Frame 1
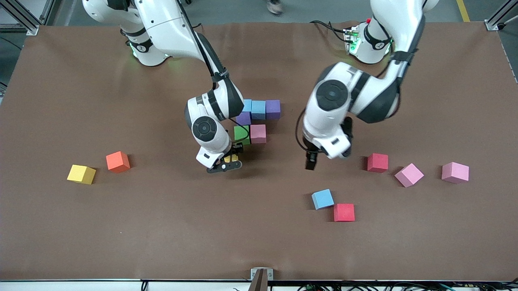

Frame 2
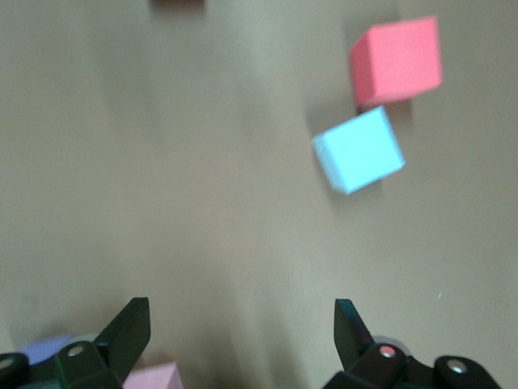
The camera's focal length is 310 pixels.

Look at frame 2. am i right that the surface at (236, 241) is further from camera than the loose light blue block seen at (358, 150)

yes

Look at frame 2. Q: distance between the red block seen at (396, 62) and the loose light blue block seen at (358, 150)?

Around 8.8 centimeters.

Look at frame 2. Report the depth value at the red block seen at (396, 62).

It's 28.7 centimeters away.

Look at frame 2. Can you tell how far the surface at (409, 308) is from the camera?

37.7 centimeters.

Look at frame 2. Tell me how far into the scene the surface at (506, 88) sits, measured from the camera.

Roughly 34.8 centimeters.

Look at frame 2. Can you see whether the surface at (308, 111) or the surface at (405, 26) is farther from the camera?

The surface at (308, 111) is more distant.

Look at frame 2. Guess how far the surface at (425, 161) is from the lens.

I'd estimate 35.7 centimeters.

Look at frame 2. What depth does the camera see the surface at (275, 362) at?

38.3 centimeters.

